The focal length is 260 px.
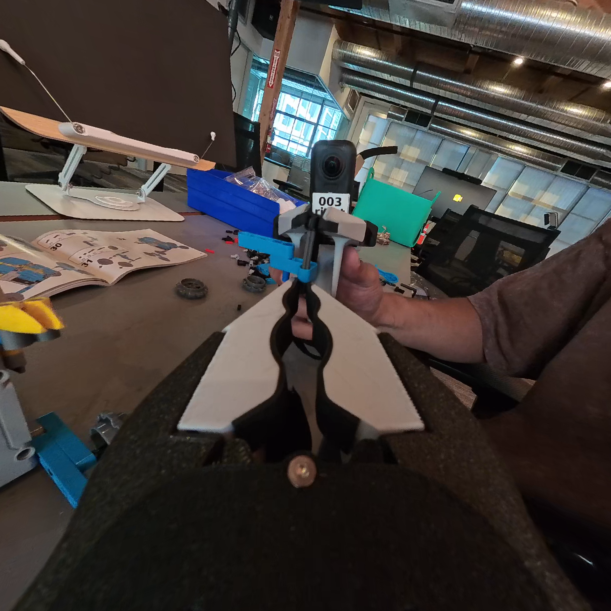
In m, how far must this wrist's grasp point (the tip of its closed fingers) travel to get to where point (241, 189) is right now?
0.559

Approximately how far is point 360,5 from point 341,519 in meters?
1.078

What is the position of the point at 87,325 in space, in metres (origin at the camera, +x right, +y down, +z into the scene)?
(-0.209, 0.019, 0.245)

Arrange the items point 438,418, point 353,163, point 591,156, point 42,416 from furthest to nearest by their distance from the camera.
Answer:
1. point 591,156
2. point 353,163
3. point 42,416
4. point 438,418

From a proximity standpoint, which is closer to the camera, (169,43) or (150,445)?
(150,445)

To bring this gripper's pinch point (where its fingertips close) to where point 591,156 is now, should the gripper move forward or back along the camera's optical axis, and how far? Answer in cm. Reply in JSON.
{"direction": "forward", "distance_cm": 423.6}

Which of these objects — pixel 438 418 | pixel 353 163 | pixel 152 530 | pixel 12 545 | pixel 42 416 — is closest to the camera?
pixel 152 530

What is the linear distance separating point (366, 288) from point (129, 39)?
0.544 meters

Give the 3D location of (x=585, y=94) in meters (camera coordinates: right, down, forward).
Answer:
(4.011, -3.030, 3.674)

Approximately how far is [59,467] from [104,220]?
45.9 centimetres

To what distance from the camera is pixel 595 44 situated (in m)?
2.310

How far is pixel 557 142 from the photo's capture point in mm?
4451

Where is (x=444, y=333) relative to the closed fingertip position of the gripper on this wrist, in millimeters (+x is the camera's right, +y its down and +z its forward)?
(186, 52, 189)

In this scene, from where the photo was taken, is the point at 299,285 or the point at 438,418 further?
the point at 299,285

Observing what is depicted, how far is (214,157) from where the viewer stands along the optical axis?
0.566 metres

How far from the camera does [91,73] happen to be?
0.370 metres

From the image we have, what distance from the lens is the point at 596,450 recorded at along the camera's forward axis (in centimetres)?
21.0

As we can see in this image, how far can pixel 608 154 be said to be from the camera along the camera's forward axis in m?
4.239

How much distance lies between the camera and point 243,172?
2.466 ft

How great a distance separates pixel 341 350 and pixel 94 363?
0.753 ft

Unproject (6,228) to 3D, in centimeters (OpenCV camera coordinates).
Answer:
(-39.4, -10.2, 33.8)

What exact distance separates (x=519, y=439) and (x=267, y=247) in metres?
0.326

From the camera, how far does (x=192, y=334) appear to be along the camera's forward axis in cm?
28.1

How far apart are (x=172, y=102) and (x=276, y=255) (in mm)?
535

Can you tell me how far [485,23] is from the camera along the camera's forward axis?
2.517 meters

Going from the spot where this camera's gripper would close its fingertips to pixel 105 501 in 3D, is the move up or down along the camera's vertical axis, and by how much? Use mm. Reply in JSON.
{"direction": "down", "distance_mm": 53}
